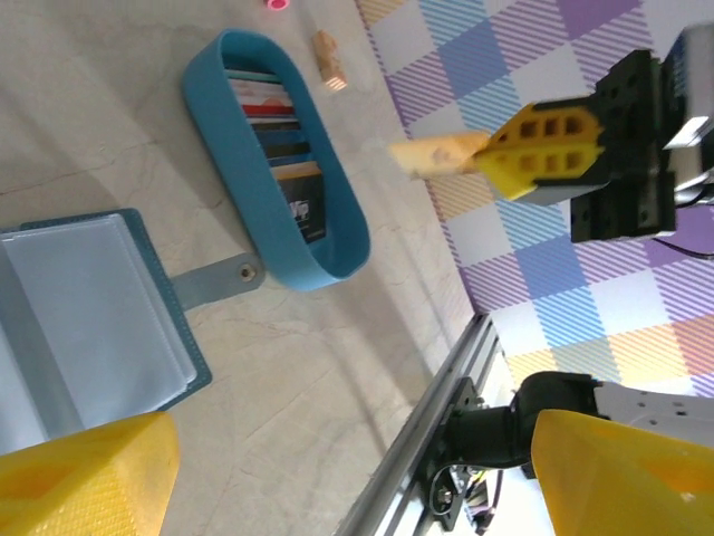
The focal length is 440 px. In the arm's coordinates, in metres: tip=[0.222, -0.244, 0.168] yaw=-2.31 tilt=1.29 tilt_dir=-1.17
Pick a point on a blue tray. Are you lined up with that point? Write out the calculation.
Blue tray: at (306, 267)
Spot straight below the gripper: (24, 496)
Gap right in the image ≈ 0.103 m
Gap up in the image ≈ 0.147 m
Image right, in the arm's axes = (cos(yaw), sin(yaw)) = (cos(-2.31), sin(-2.31)) = (-0.674, -0.739)
Image up, in the arm's axes = (-sin(yaw), cos(yaw)) = (0.739, -0.674)
Move = gap right · image right + gap up · image up = 0.103 · (-0.674, -0.739) + 0.147 · (0.739, -0.674) = (0.039, -0.175) m
New position = tip + move = (0.222, -0.244) + (0.039, -0.175) = (0.261, -0.419) m
Distance to move = √(0.039² + (-0.175)²) = 0.179 m
Lined up (within 0.02 m)? 0.179 ≥ 0.02, so no
